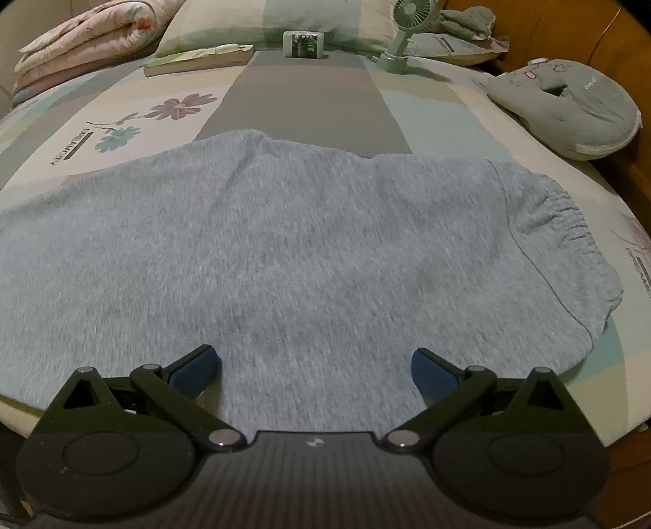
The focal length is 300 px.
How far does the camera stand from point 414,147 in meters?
0.31

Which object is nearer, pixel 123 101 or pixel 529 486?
pixel 529 486

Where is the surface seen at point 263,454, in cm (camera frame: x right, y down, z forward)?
(-1.0, 3.4, 5.1)

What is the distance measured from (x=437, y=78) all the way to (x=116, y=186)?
2.184ft

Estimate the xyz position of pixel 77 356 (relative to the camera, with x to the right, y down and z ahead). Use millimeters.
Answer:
(-151, 48, 144)

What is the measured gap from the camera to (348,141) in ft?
0.99

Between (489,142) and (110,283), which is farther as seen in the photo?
(489,142)

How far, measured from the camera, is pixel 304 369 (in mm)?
149

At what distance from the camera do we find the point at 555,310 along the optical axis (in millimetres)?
160

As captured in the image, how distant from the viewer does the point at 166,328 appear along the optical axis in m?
0.16

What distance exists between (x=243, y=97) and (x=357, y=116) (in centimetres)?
17.5

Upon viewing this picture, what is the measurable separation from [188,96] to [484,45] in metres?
0.93

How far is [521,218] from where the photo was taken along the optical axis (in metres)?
0.20

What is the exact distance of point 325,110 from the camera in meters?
0.35

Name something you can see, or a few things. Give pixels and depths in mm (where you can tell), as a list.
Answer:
- small box [304,43]: 507 mm
- small green fan [404,31]: 455 mm
- book [200,58]: 492 mm
- pillow [253,20]
- patchwork bed sheet [309,109]: 354 mm
- grey plush cushion [565,109]

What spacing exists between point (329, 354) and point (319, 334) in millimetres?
13

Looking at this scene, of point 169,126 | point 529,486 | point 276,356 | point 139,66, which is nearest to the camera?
point 529,486

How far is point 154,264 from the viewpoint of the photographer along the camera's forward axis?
0.609 ft
